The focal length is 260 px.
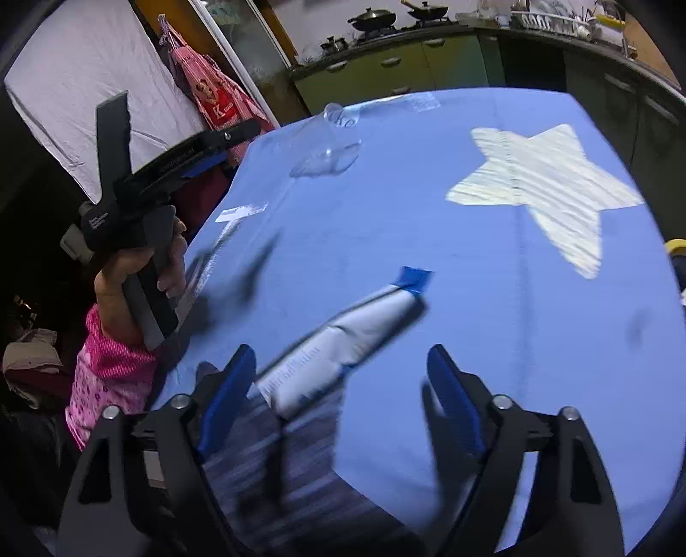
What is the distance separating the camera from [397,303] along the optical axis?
148 millimetres

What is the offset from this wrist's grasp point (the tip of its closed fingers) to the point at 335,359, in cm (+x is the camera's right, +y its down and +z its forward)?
(-0.4, 0.9, 1.9)

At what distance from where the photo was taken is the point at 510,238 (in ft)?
0.544

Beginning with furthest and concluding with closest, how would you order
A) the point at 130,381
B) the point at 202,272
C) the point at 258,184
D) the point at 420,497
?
the point at 258,184 → the point at 202,272 → the point at 130,381 → the point at 420,497

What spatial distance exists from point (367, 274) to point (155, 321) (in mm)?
198

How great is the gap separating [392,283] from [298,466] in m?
0.142

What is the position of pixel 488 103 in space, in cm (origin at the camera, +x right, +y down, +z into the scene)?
(21.5, -25.8, 27.0)

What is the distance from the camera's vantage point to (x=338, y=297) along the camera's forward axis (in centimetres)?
20.0

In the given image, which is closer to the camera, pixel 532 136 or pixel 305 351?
pixel 305 351

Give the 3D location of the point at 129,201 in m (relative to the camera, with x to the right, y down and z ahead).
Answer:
(-0.157, -0.060, 0.143)

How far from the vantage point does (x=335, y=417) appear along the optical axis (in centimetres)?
14.7

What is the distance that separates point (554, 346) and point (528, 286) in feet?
0.146

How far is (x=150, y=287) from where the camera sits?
7.64 inches

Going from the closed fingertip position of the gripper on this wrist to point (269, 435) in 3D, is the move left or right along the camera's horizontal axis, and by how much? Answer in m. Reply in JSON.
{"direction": "left", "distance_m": 0.049}

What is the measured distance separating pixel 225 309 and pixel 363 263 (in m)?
0.146

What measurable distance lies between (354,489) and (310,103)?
1940 millimetres

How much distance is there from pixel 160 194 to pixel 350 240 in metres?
0.170

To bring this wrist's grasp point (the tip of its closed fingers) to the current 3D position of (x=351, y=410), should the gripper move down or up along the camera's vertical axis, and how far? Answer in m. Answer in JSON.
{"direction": "down", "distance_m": 0.041}

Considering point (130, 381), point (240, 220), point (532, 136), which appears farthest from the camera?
point (240, 220)

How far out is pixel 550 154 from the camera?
0.626ft

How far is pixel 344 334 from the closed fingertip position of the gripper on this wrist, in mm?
18

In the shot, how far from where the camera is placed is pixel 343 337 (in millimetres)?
146

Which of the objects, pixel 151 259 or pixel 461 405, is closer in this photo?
pixel 461 405

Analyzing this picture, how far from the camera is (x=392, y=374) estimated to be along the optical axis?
150 millimetres

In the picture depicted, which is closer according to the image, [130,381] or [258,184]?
[130,381]

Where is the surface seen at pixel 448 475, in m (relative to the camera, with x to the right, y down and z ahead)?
(0.057, 0.102, 0.102)

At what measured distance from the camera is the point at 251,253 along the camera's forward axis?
286 mm
